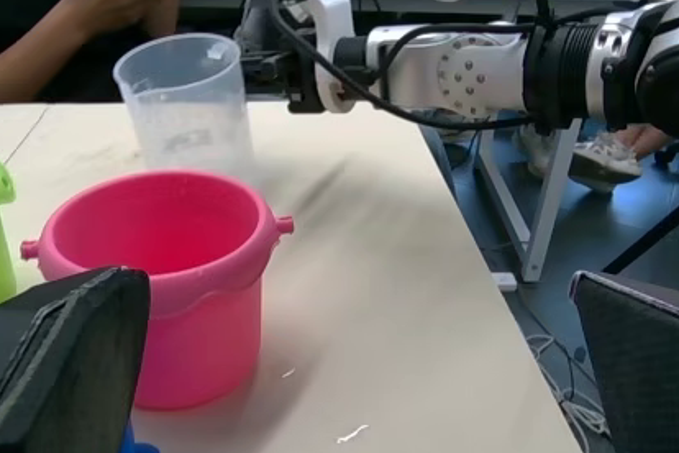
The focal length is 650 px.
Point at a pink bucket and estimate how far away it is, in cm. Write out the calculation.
Position in the image: (200, 230)
Opposite edges: (113, 180), (255, 365)
Size in the image = √((255 - 113)² + (365 - 180)²) = 233 px
Real size ≈ 11.8 cm
Depth = focal length × real size / size in the image = 650 × 11.8 / 233 = 32.9 cm
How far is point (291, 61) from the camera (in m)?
0.449
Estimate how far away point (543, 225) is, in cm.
147.7
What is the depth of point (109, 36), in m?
0.896
